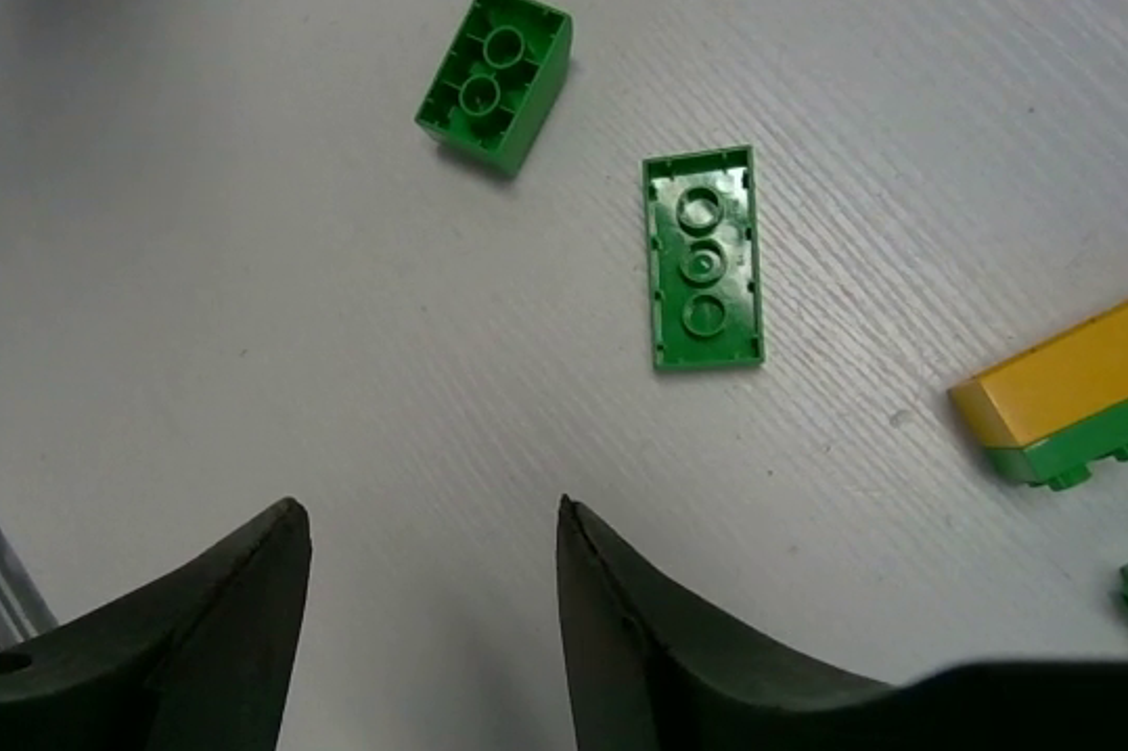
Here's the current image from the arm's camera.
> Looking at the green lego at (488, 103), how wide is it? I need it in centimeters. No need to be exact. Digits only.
4
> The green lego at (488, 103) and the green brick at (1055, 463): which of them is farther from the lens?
green lego
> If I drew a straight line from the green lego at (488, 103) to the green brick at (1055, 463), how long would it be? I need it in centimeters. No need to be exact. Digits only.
19
